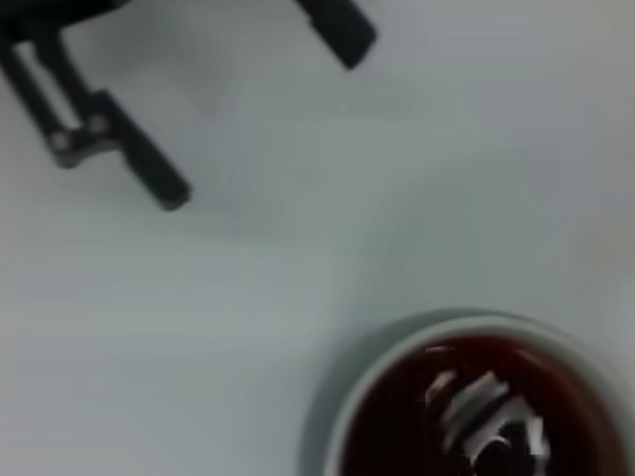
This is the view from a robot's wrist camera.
(1) How far away from the viewer does the point at (96, 307) sit? Measure in m. Leave out the unit.
Solution: 0.320
(2) Quick one: depth of the point at (429, 152)? Measure in m. Leave out the unit.
Solution: 0.330
(3) Give me the direct distance from the point at (378, 310) to the point at (429, 214). Measure in m. Leave out the unit.
Solution: 0.036
(4) Where along the depth axis is the point at (515, 450), counting from the camera? Measure in m. Leave out the unit.
Solution: 0.295
(5) Straight-line distance, the point at (508, 213) to the point at (515, 450)? Measure in m. Leave out the unit.
Solution: 0.078
